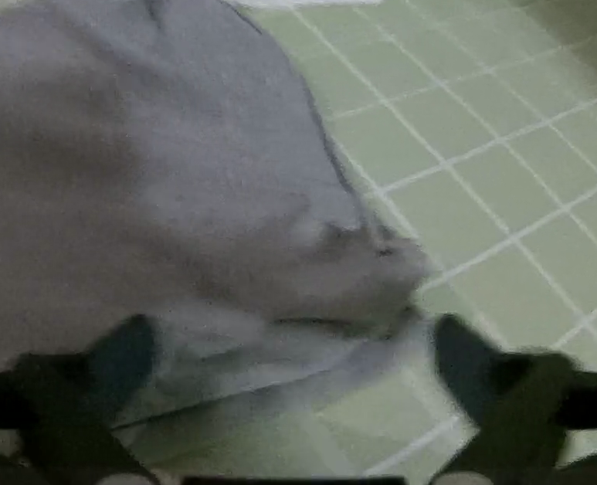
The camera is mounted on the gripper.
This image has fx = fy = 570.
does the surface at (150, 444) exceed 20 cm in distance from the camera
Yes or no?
No.
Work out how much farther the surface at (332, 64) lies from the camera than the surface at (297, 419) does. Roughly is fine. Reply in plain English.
The extra depth of the surface at (332, 64) over the surface at (297, 419) is 11 cm.
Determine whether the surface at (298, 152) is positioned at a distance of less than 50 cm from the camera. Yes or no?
Yes.
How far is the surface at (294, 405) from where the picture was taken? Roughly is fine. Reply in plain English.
In camera coordinates, the surface at (294, 405) has a depth of 17 cm.
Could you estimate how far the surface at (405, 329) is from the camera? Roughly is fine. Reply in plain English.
The distance between the lens and the surface at (405, 329) is 19 cm.
